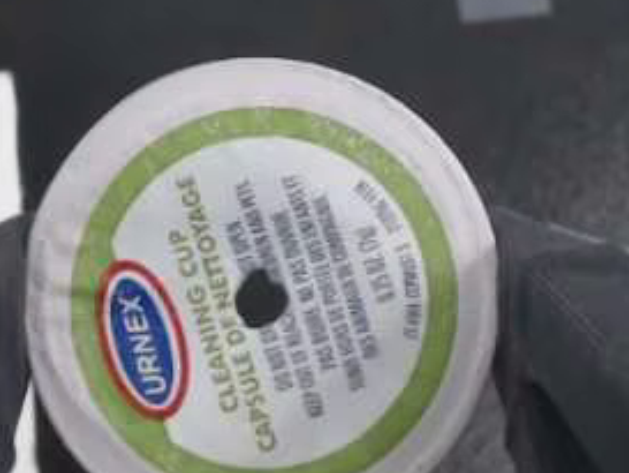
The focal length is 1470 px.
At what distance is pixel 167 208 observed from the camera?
12.2 cm

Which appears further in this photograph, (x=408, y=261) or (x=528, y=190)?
(x=528, y=190)

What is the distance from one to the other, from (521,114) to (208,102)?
0.617 ft

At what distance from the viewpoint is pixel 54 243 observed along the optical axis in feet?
0.402

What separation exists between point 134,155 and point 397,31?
0.191 m

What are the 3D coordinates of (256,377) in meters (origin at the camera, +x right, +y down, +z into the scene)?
(-0.005, 0.012, 0.121)

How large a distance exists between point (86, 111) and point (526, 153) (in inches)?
3.56

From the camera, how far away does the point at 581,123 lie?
302 mm

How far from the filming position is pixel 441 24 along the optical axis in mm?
307

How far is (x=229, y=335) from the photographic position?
0.398ft

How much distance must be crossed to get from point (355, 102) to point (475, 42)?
18.9 cm

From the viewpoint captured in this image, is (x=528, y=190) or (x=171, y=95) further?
(x=528, y=190)

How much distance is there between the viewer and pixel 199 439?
121mm

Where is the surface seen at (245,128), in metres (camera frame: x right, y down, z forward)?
(-0.006, -0.009, 0.122)

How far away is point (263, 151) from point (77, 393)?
0.025m

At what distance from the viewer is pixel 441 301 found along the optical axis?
0.121m

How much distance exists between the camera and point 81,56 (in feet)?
0.997

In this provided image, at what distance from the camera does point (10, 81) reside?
302mm

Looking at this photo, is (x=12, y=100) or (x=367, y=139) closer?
(x=367, y=139)

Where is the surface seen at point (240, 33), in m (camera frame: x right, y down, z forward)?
(-0.015, -0.042, 0.306)
